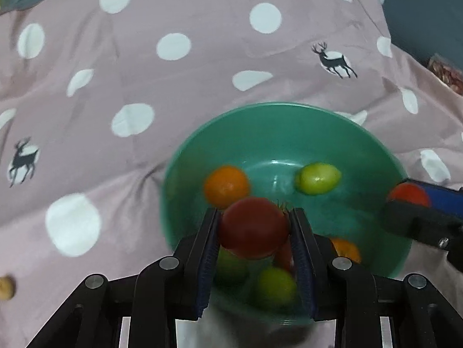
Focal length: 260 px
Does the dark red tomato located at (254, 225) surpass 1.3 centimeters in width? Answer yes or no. Yes
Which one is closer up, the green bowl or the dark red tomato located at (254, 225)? dark red tomato
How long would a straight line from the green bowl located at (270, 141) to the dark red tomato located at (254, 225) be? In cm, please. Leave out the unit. 18.2
